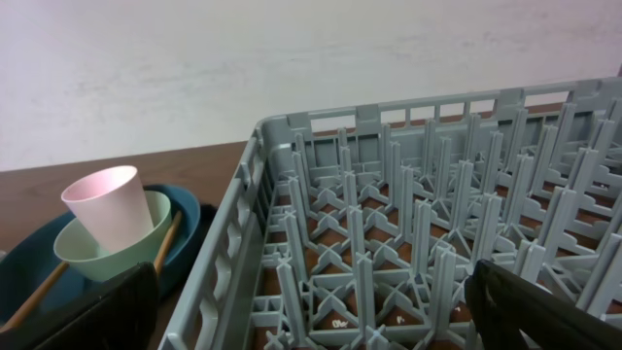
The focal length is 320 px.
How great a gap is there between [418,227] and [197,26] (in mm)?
473

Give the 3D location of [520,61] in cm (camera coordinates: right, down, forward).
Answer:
(36.4, -19.2, 53.6)

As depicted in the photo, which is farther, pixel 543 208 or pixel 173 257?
pixel 543 208

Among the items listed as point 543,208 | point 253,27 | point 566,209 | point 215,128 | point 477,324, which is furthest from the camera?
point 215,128

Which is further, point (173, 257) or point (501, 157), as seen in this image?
point (501, 157)

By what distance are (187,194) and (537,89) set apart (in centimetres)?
45.6

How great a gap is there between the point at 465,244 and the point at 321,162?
8.49 inches

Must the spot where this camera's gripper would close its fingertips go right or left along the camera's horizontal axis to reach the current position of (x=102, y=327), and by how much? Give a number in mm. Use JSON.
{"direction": "left", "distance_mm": 47}

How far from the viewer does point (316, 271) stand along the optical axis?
0.305 metres

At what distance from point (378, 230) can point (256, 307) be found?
5.99 inches

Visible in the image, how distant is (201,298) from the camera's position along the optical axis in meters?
0.198

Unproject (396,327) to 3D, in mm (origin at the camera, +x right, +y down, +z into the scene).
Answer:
(68, 119, 244)

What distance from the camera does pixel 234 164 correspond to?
0.541 m

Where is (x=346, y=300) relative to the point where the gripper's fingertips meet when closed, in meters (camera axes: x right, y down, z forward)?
(0.034, 0.076, 0.179)

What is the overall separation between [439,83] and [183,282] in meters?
0.509

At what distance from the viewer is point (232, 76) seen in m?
0.557

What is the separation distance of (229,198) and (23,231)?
0.387 m

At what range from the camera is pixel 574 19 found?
19.88 inches

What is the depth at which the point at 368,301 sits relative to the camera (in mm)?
223

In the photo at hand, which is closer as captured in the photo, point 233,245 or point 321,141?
point 233,245

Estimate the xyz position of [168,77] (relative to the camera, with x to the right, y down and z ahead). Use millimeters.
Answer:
(-249, -172, 560)

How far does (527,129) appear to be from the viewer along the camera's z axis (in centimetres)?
41.3

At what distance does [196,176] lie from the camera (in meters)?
0.524

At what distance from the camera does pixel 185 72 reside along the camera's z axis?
0.554 m

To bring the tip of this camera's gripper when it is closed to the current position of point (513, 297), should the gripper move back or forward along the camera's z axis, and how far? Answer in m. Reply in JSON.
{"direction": "back", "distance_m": 0.018}

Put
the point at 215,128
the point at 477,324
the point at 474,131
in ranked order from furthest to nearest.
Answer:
the point at 215,128
the point at 474,131
the point at 477,324

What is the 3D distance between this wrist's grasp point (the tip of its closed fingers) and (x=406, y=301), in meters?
0.193
